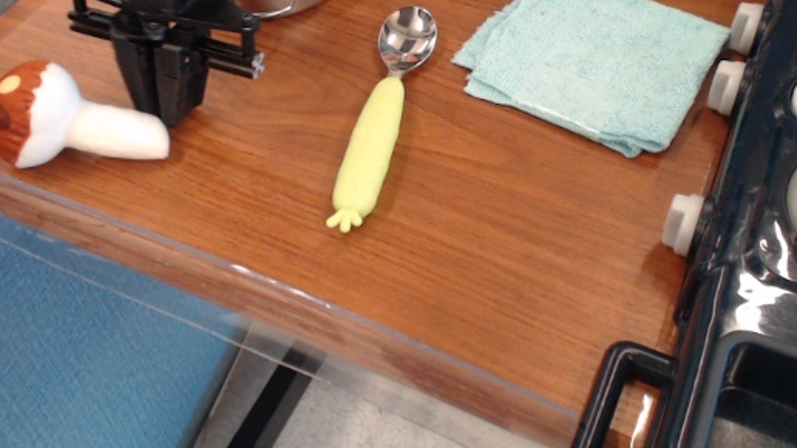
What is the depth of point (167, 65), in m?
0.444
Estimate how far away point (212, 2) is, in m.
0.441
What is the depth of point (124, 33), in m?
0.444
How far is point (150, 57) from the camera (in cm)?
46.1
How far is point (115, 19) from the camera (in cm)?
45.8
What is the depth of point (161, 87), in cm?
47.8
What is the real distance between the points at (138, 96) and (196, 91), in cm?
2.9
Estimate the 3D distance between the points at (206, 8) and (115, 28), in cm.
4.7
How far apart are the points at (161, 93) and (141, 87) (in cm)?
2.0
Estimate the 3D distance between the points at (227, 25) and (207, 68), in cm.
5.0
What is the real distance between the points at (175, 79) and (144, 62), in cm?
2.2
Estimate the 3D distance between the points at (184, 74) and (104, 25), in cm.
5.1
